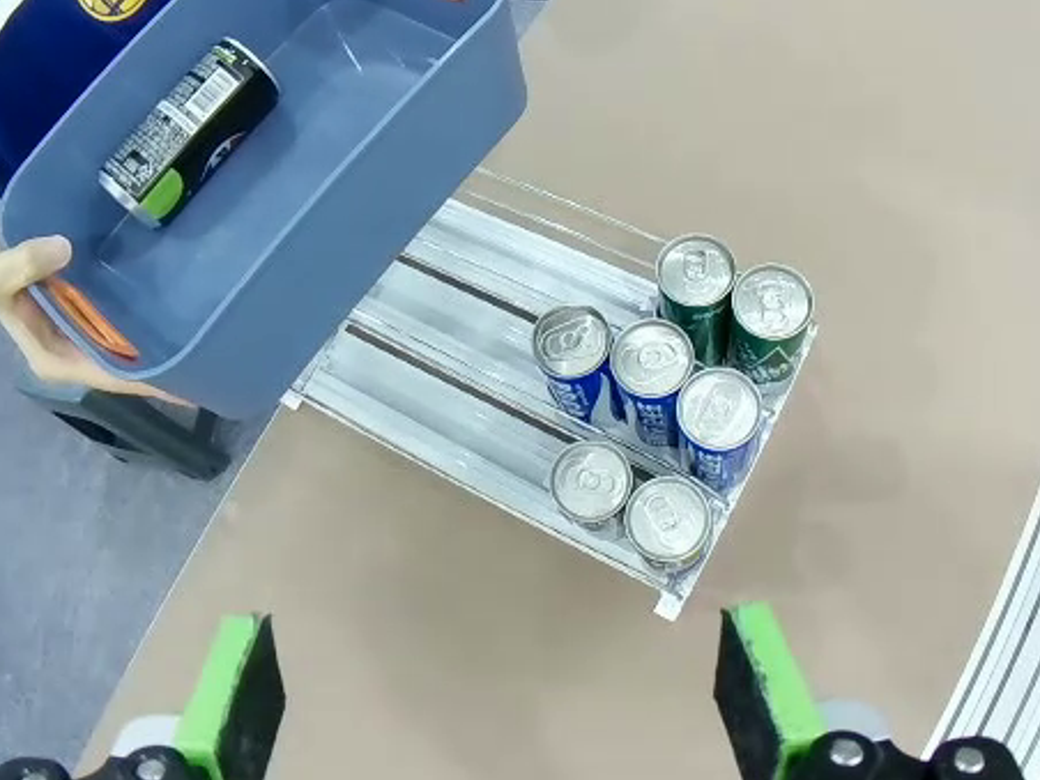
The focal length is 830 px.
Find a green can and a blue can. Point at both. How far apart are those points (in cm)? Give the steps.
Green can: at (693, 268), depth ≈ 51.6 cm
Blue can: at (719, 408), depth ≈ 48.2 cm
Offset in the image plane ≈ 8.8 cm
Depth offset = 51.6 − 48.2 = 3.4 cm
Total distance = √(offset in the image plane² + depth offset²) = √(8.8² + 3.4²) = 9.4 cm
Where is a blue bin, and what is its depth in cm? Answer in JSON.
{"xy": [376, 17], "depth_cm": 50.2}
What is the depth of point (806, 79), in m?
0.704
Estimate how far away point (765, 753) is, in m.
0.109
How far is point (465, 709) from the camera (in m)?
0.592
